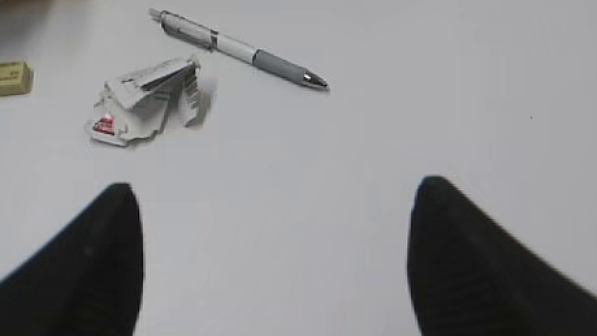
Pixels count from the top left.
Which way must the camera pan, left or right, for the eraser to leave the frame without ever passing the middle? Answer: Right.
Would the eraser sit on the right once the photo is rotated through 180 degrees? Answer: Yes.
